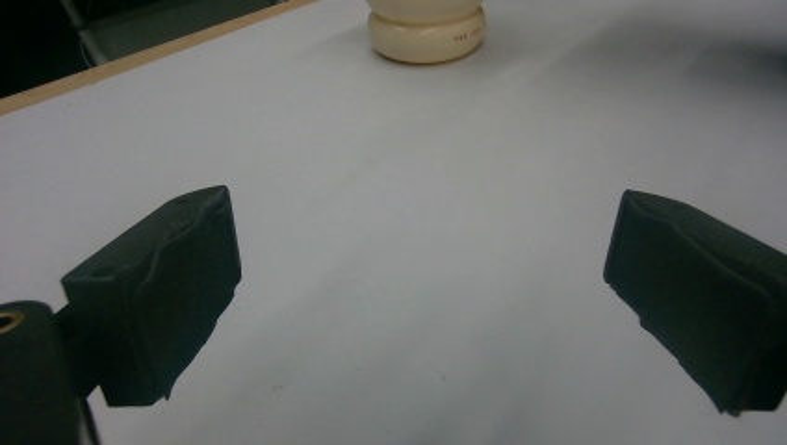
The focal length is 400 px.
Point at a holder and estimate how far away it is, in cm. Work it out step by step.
Pixel: (427, 32)
Opposite edges: (370, 32), (483, 32)
Span in the image = 483 - 370 = 113 px
Physical span ≈ 9.5 cm
Distance from the camera = focal length * physical span / span in the image = 400 * 9.5 / 113 = 33.6 cm
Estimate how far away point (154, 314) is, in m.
0.064
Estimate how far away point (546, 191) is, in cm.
22.1
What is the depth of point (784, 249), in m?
0.183
